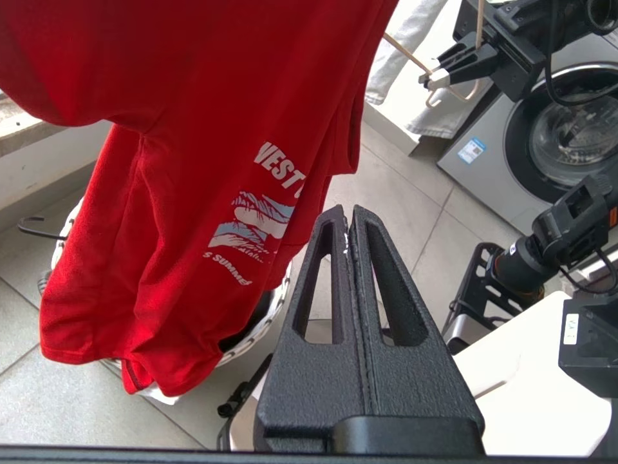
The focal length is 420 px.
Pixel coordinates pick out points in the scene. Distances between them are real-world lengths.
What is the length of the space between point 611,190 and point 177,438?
0.862 meters

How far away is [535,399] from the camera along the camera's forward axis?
14.44 inches

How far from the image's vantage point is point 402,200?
1584 mm

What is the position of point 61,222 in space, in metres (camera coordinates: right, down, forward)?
(-0.585, -0.024, 0.983)

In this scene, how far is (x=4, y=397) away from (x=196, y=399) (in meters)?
0.351

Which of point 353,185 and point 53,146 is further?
point 353,185

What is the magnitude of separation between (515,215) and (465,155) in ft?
1.049

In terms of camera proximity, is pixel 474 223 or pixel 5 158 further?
pixel 474 223

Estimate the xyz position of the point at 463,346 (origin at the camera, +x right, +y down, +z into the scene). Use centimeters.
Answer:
(24.3, 17.9, 65.4)

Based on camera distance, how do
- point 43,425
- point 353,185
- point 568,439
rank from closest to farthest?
1. point 568,439
2. point 43,425
3. point 353,185

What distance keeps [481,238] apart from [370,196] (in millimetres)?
483

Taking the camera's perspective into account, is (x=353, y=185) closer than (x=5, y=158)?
No

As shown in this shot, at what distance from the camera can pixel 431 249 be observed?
1478 mm

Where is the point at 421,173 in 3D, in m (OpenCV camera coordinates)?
(0.462, -0.244, 1.732)

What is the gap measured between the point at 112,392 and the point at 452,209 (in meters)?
1.343

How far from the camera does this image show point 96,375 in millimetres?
849

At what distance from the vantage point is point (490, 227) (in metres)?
1.691

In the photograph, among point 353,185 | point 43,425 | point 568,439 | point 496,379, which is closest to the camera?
point 568,439

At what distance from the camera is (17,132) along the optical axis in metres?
0.744

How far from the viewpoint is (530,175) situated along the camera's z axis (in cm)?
156.2

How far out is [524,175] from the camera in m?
1.574

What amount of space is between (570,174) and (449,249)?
1.815ft

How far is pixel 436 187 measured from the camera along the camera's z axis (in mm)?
1708
